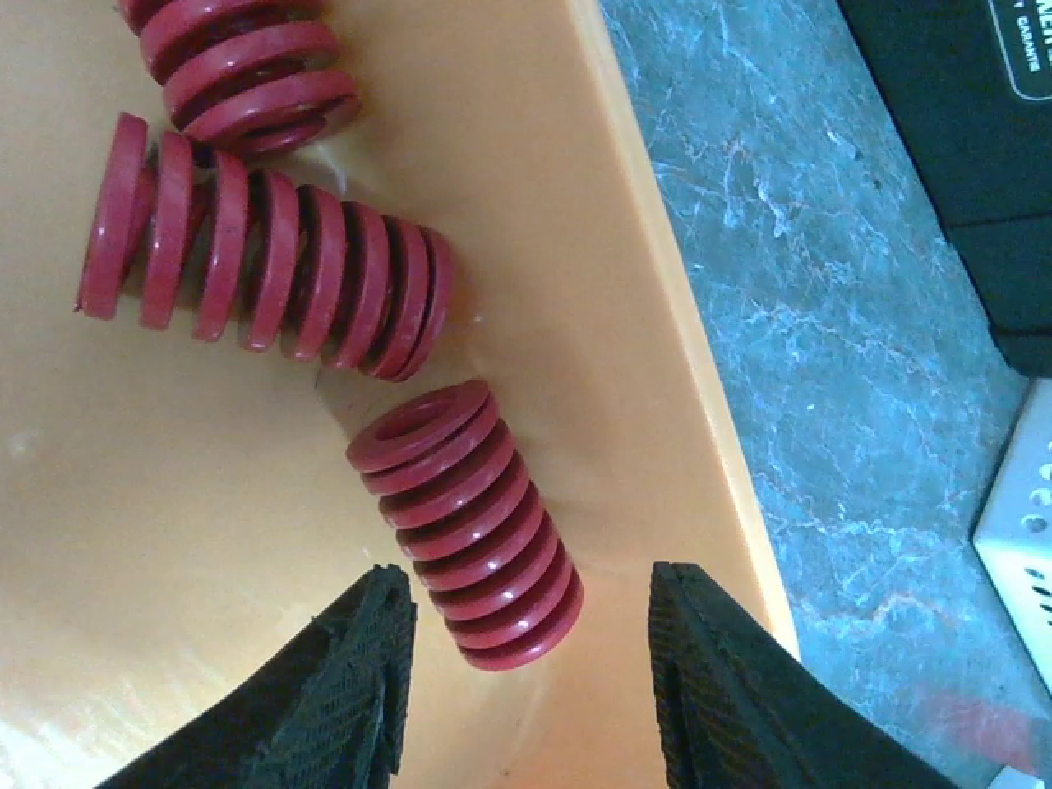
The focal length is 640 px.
The longest measurement of the short red spring near (462, 502) is around 0.056 m.
A gripper closing on the longer red spring near (346, 280) needs an opening of about 0.027 m.
For the short red spring near (462, 502), the width is 0.027 m.
The actual distance between the longer red spring near (346, 280) and the short red spring near (462, 502) is close to 0.043 m.
Along the camera's viewing axis, the longer red spring near (346, 280) is 0.103 m out.
